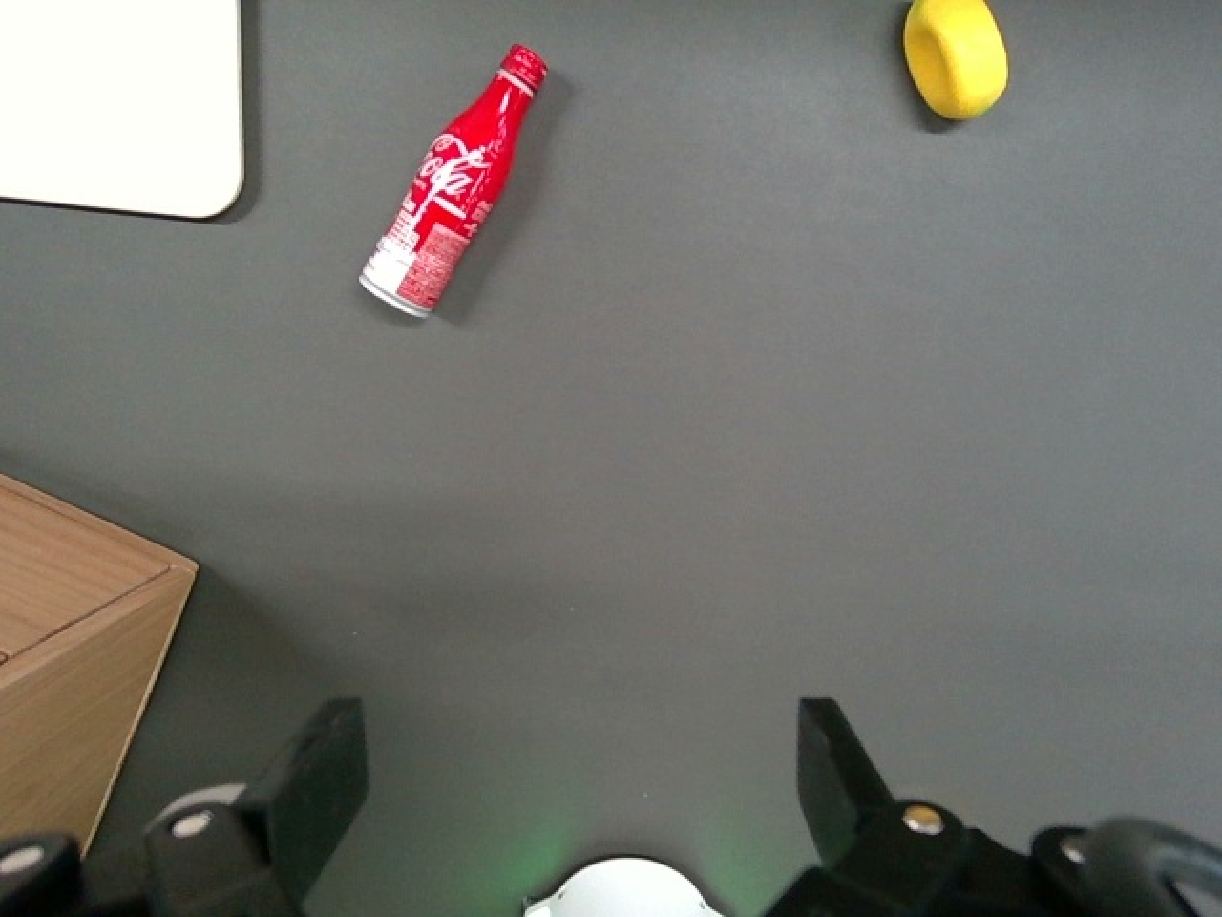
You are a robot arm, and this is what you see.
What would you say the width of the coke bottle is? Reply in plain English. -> 0.050 meters
